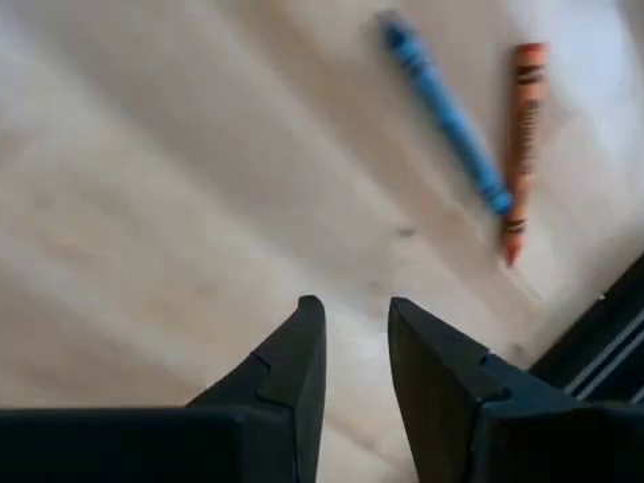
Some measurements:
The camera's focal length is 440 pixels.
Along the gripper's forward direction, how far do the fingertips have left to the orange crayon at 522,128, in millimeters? 78 mm.
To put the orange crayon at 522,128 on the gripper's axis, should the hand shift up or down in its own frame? Move up.
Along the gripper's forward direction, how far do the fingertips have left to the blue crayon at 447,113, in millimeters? 66 mm.
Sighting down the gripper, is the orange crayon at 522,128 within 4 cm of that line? nope
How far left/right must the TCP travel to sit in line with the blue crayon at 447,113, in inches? Approximately 1.3 in to the right.
